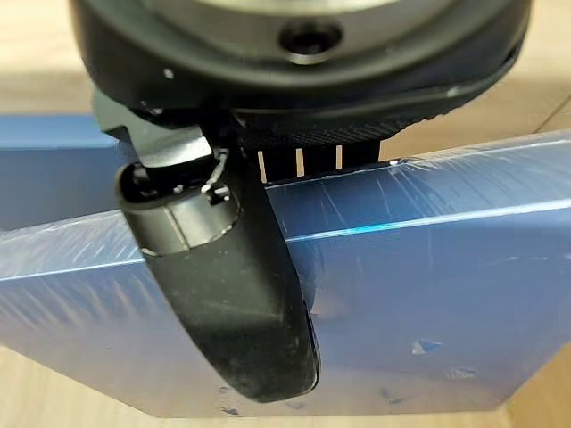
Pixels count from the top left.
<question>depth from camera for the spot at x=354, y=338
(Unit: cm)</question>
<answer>13.0 cm</answer>
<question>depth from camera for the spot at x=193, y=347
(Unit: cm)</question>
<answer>14.2 cm</answer>
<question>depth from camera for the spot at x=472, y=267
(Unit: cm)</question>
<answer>8.9 cm</answer>
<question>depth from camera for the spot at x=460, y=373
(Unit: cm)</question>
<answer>16.5 cm</answer>
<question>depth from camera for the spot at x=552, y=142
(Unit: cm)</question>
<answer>8.5 cm</answer>
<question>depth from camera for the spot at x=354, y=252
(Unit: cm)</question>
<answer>8.6 cm</answer>
